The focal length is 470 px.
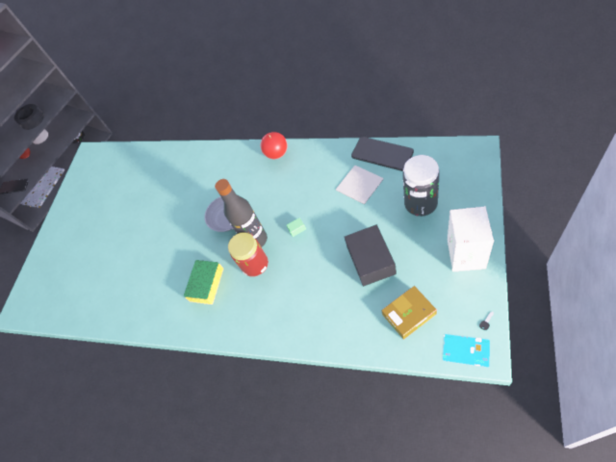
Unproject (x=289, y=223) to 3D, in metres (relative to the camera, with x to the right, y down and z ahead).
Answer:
(-0.045, -0.017, 1.131)

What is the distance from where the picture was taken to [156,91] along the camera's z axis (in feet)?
8.624

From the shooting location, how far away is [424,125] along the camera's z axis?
2.136 m

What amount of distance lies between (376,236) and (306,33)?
193.5cm

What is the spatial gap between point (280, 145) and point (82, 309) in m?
0.634

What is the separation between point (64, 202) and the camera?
1345 millimetres

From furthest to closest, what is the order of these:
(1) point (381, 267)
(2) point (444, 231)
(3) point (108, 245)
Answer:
(3) point (108, 245), (2) point (444, 231), (1) point (381, 267)

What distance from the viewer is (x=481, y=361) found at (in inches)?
35.93

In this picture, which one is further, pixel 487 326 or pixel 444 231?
pixel 444 231

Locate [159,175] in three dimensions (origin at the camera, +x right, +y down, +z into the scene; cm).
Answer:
(-41.4, -15.4, 132.3)

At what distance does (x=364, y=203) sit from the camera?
1.138 m

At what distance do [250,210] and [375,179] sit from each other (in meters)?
0.329

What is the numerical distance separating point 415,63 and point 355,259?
1.649 m

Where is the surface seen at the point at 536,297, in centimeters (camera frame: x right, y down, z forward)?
(80.1, 23.4, 166.4)

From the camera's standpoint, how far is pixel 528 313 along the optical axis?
164.4cm

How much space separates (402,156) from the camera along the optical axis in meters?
1.177

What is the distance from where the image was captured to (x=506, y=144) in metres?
1.999

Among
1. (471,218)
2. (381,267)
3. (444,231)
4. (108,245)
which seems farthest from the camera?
(108,245)

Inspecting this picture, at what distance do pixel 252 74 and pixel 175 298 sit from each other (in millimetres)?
1734

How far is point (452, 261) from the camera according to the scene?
3.256ft

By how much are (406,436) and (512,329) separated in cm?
51.1

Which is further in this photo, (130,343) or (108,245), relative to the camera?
(108,245)

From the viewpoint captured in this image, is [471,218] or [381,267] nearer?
[471,218]
